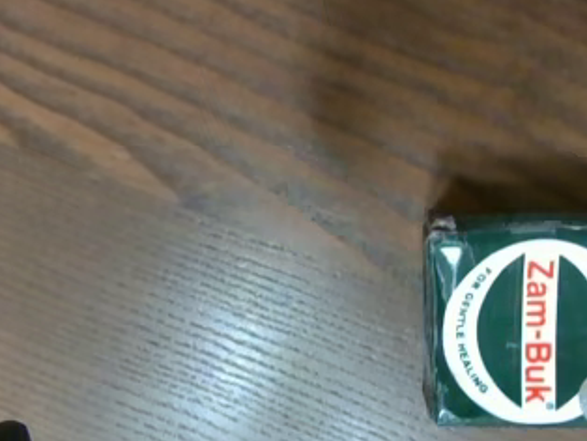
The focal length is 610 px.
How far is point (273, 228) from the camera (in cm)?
20.4
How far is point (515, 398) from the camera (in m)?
0.178
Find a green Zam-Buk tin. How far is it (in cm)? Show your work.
Location: (535, 281)
Edges: (539, 219), (539, 425)
Apparent span = 425 − 219 = 206 px
Actual span ≈ 6.1 cm
Depth = focal length × actual span / apparent span = 610 × 6.1 / 206 = 18.1 cm
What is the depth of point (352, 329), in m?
0.208
